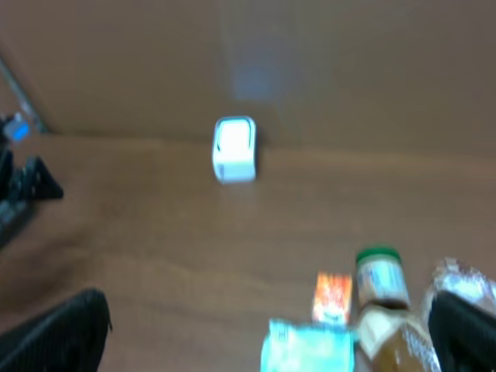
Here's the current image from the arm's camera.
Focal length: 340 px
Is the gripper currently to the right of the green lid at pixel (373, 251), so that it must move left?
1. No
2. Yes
1

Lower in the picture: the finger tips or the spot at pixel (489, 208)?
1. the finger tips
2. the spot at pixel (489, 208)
1

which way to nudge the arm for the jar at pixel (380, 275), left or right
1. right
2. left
1

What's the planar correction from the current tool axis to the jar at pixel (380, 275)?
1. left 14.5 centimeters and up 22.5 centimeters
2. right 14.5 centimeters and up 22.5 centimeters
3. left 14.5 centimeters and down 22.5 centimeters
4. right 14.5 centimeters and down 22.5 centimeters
4

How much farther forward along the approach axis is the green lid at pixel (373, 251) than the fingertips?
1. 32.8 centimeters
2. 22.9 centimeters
1

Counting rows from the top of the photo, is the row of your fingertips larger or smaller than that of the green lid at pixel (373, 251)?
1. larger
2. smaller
1

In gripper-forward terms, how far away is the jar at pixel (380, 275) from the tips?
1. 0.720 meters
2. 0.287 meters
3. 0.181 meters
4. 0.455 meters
2

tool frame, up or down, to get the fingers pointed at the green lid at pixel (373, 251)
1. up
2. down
2

